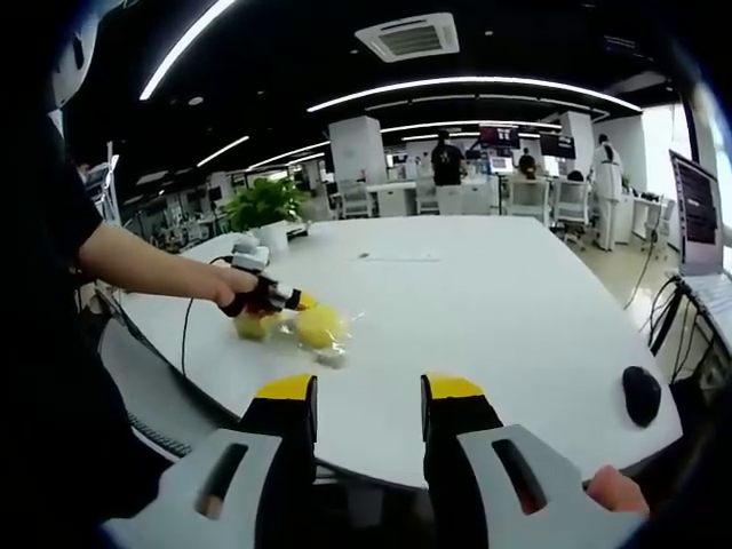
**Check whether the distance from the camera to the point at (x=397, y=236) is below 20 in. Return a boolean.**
false

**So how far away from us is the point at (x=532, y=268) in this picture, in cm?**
51.8 cm

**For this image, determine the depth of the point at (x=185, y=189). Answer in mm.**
4587 mm

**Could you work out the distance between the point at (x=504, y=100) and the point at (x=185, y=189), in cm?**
806.6 cm

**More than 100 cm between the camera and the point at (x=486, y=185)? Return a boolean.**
true

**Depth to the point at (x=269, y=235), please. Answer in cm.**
92.4 cm

